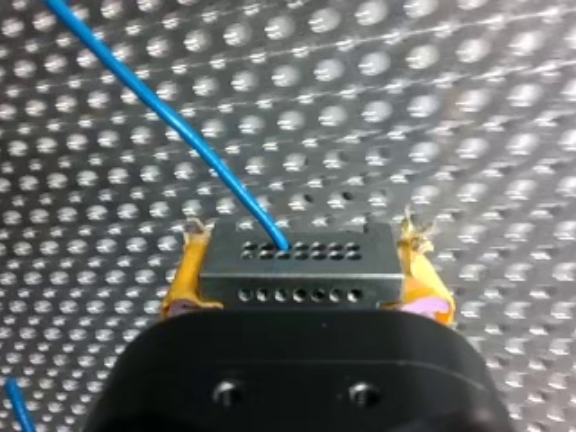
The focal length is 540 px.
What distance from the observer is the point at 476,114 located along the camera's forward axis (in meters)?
0.225

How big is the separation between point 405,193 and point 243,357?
7.13 inches

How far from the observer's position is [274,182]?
265 mm

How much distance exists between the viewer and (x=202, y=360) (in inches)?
3.10

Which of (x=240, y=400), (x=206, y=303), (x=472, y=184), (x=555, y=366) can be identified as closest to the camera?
(x=240, y=400)

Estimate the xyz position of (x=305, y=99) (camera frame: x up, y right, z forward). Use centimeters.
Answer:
(5.3, 0.8, 24.4)

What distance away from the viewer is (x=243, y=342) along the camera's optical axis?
0.268 feet

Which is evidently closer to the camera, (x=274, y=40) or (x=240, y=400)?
(x=240, y=400)

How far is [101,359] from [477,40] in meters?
0.284

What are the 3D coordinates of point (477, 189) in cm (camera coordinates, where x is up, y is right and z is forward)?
(1.2, 8.4, 23.7)

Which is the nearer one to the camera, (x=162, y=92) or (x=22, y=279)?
(x=162, y=92)

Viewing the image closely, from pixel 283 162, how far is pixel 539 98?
0.373ft

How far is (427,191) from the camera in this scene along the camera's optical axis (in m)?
0.244

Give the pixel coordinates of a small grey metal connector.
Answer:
(297,261)

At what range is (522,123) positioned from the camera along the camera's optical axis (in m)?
0.221

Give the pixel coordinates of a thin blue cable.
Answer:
(180, 126)

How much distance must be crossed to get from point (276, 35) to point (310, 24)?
0.63 inches

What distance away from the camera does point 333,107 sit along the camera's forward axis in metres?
0.242

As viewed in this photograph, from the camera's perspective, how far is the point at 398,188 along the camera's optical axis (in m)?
0.247
